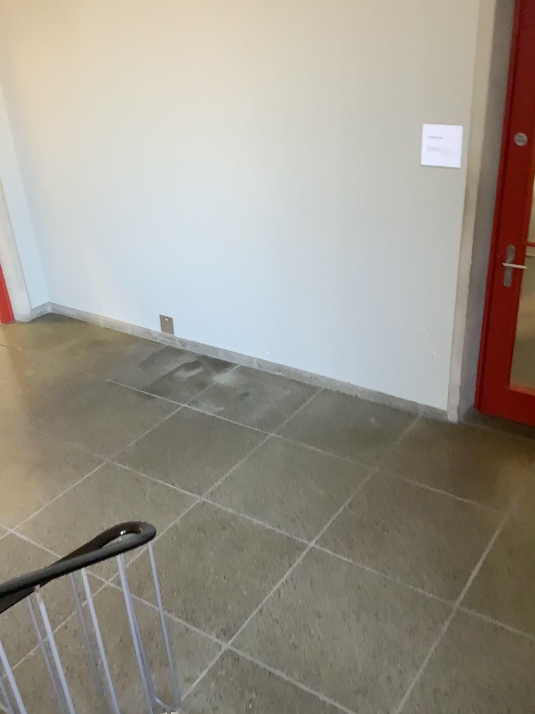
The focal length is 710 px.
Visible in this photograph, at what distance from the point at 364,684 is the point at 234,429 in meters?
1.90

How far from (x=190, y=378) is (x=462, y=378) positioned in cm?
183

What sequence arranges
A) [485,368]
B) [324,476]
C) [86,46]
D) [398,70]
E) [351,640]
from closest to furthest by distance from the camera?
[351,640], [398,70], [324,476], [485,368], [86,46]

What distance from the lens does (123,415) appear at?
4547 millimetres

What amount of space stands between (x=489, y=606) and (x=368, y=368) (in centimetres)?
180

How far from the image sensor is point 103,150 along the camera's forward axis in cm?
500

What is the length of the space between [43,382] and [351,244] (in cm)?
236

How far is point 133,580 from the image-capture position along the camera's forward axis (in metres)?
3.18

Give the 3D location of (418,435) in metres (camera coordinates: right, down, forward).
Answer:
(0.89, 0.46, 4.16)

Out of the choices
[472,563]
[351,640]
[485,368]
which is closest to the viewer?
[351,640]

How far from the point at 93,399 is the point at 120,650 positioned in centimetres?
217

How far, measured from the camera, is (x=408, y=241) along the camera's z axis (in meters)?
3.94

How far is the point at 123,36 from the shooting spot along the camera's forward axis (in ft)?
14.7

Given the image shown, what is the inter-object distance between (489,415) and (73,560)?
2.95 metres

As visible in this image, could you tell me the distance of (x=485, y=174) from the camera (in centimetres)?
365

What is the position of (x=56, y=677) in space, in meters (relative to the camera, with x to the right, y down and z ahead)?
(-0.57, 0.86, 1.92)

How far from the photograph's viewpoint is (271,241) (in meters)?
4.49

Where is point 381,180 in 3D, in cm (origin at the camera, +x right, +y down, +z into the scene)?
(62, -96, 388)

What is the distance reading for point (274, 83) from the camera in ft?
13.1

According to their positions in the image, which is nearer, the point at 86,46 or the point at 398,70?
the point at 398,70

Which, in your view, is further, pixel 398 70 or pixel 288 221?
pixel 288 221

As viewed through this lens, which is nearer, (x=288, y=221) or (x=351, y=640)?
(x=351, y=640)

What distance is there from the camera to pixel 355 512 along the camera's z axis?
3.59 metres
